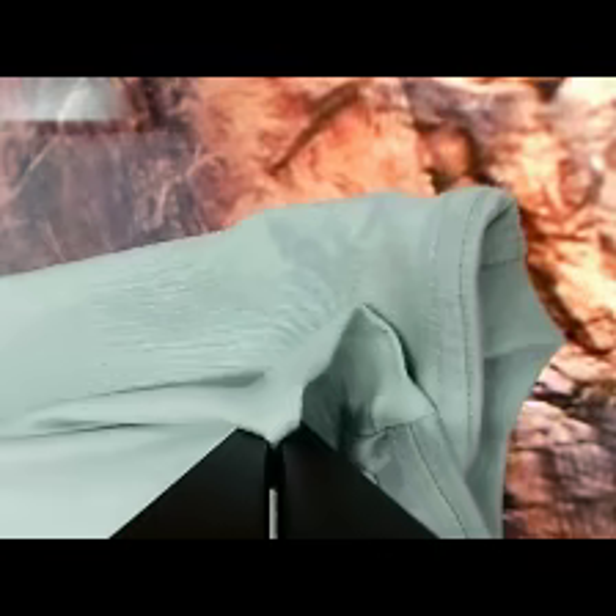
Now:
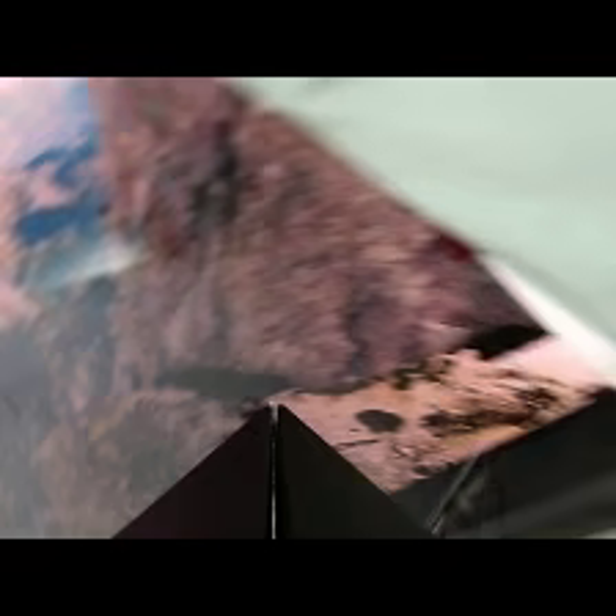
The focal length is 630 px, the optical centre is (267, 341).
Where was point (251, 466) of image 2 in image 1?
on the gripper
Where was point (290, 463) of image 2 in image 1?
on the gripper
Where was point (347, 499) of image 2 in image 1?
on the gripper
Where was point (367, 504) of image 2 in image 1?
on the gripper
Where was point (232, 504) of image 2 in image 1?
on the gripper
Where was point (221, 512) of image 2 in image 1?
on the gripper
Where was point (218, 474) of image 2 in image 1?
on the gripper
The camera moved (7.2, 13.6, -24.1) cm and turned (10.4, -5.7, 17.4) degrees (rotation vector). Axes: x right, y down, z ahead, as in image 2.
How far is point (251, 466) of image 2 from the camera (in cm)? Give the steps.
Same point in image 1: it moves with the camera, so can't triangulate
Depth ~ 12.9 cm
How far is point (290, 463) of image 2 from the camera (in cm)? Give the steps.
Same point in image 1: it moves with the camera, so can't triangulate
Depth ~ 13.4 cm
